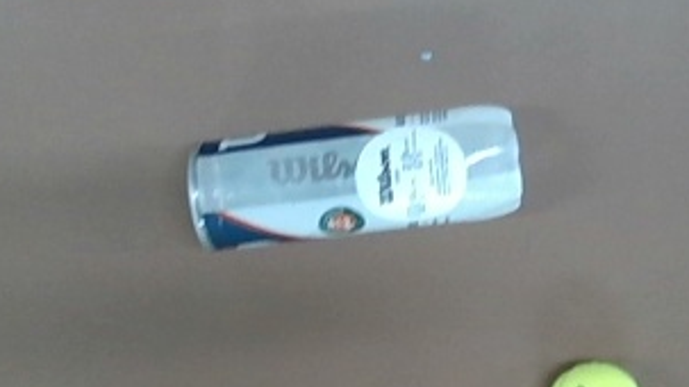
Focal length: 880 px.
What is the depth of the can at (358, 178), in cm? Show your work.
True span ≈ 21.2 cm
Edges: (189, 200), (520, 157)
Apparent span = √((520 - 189)² + (200 - 157)²) = 334 px
Depth = focal length · true span / apparent span = 880 · 21.2 / 334 = 55.9 cm
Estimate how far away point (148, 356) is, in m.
0.656
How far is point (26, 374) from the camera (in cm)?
66.2
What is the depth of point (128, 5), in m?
0.608
